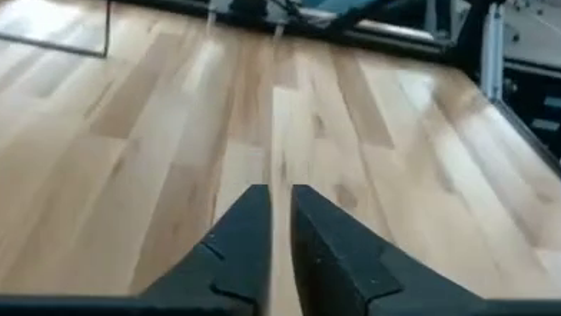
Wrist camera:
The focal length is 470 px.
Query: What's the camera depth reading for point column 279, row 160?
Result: 436 mm.
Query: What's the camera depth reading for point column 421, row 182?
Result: 461 mm.
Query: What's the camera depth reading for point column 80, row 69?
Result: 499 mm.
